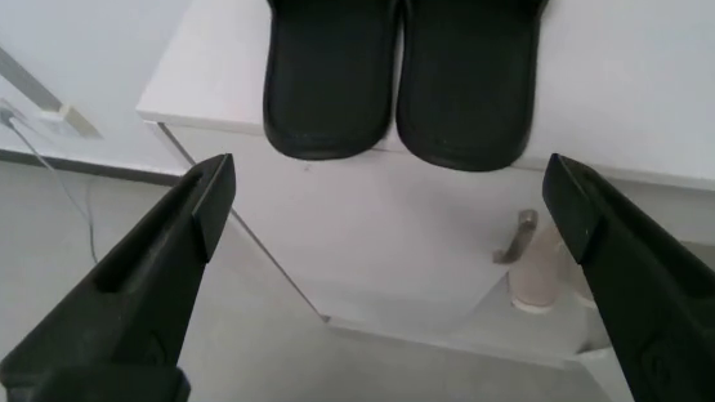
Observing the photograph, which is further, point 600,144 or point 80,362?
point 600,144

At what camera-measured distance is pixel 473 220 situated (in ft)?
1.059

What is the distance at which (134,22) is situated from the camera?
630 millimetres

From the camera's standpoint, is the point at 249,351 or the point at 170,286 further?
the point at 249,351

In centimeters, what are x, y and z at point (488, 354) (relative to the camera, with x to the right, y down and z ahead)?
(30.7, 35.9, 98.5)

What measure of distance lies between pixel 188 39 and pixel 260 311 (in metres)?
0.851

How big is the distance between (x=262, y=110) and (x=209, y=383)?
923 millimetres

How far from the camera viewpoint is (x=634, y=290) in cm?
8.6

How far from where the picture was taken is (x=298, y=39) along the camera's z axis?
0.265 m

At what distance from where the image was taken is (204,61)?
28.1 centimetres

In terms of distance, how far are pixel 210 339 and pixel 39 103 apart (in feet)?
2.088

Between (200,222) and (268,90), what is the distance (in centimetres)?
16.8

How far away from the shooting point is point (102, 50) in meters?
0.701

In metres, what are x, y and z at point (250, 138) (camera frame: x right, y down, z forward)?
(-0.068, -0.040, 0.266)

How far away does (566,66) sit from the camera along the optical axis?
0.894 ft

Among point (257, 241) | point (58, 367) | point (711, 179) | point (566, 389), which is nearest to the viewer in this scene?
point (58, 367)

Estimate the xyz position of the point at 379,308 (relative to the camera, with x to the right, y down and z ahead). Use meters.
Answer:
(0.036, 0.178, 0.702)

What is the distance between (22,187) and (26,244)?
0.172 m

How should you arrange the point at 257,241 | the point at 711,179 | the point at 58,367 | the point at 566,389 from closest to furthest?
1. the point at 58,367
2. the point at 711,179
3. the point at 257,241
4. the point at 566,389

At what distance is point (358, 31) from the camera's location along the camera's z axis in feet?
0.872

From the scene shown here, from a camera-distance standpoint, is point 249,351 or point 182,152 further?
point 249,351

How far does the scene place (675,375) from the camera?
74 mm

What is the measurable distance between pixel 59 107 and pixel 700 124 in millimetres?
1061
